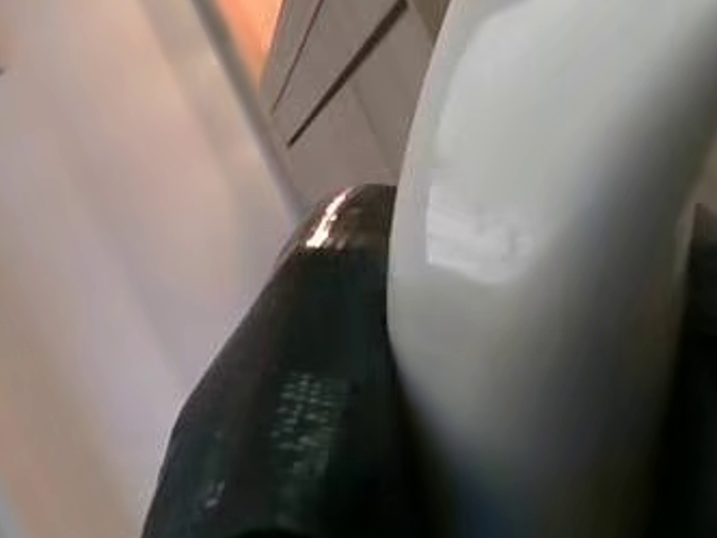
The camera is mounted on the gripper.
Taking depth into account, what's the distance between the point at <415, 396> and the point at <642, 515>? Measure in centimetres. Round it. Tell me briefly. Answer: Looks like 2 cm.
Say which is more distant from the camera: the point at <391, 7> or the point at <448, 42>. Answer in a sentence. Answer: The point at <391, 7>, it's more distant.
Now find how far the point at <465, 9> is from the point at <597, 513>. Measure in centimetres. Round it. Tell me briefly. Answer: About 4 cm.
